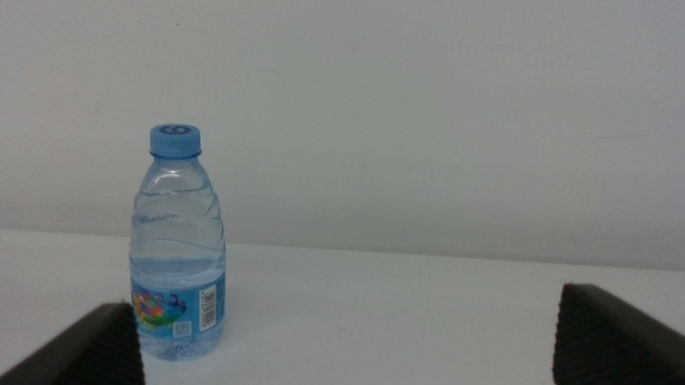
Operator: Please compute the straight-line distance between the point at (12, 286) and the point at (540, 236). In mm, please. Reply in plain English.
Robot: The estimated distance from the point at (540, 236) to the point at (12, 286) is 541mm.
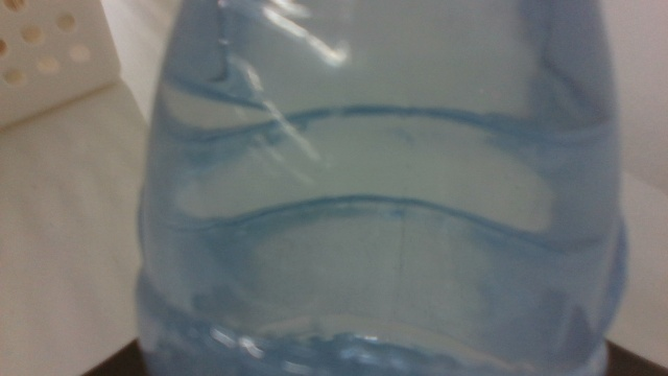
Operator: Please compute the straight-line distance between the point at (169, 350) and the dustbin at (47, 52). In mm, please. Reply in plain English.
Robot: The estimated distance from the dustbin at (47, 52) to the point at (169, 350) is 189mm.
